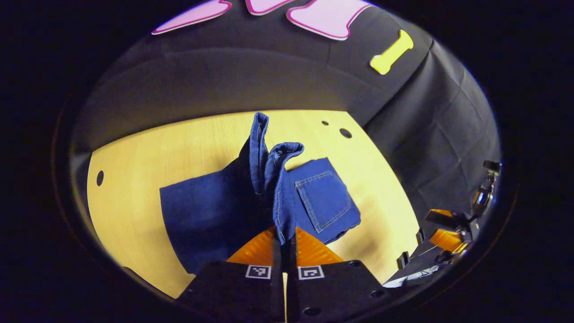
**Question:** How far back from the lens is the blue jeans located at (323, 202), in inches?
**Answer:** approx. 10.7 in

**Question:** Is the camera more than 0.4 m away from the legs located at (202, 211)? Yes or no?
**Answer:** no

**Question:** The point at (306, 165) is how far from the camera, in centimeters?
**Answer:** approx. 31.5 cm

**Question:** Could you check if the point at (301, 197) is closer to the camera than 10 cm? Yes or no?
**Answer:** no

